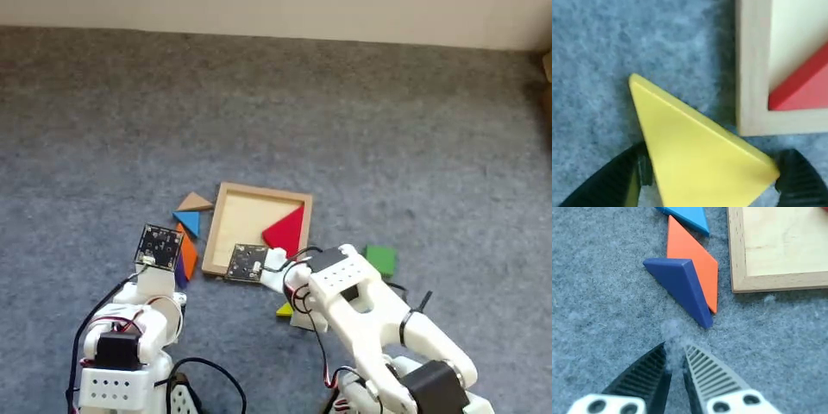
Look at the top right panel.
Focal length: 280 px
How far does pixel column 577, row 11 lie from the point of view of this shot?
The camera sees pixel column 577, row 11 at a depth of 8.8 cm.

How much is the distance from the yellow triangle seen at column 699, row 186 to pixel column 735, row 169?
The yellow triangle seen at column 699, row 186 and pixel column 735, row 169 are 1.6 cm apart.

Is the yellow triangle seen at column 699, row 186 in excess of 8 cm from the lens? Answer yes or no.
Yes.

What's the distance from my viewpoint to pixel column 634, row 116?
From the lens, pixel column 634, row 116 is about 10.6 cm away.

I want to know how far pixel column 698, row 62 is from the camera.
The camera sees pixel column 698, row 62 at a depth of 9.6 cm.

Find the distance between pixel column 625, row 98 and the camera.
The estimated depth of pixel column 625, row 98 from the camera is 10.3 cm.

